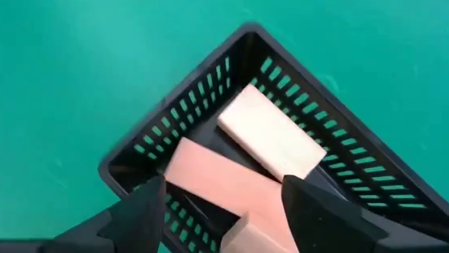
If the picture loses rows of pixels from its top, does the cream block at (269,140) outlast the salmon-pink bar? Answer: no
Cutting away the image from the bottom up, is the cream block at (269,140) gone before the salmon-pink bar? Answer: no
